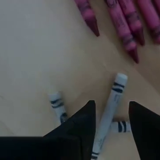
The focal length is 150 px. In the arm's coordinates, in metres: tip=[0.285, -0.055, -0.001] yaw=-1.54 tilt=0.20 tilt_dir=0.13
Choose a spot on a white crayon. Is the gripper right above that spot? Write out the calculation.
White crayon: pixel (110, 106)
Going straight down, the gripper lands at: (114, 102)
Offset right in the picture ≈ -0.003 m
Offset up in the picture ≈ -0.004 m
Picture right, in the arm's axes = (cos(yaw), sin(yaw)) = (cos(-1.54), sin(-1.54)) = (0.031, -1.000)
Picture up, in the arm's axes = (-sin(yaw), cos(yaw)) = (1.000, 0.031)
Move = offset right × picture right + offset up × picture up = -0.003 × (0.031, -1.000) + (-0.004) × (1.000, 0.031) = (-0.004, 0.003) m
Goal = tip + move = (0.285, -0.055) + (-0.004, 0.003) = (0.281, -0.052) m
Length of the move = √((-0.004)² + 0.003²) = 0.005 m
Lined up (within 0.02 m)? 0.005 < 0.02, so yes
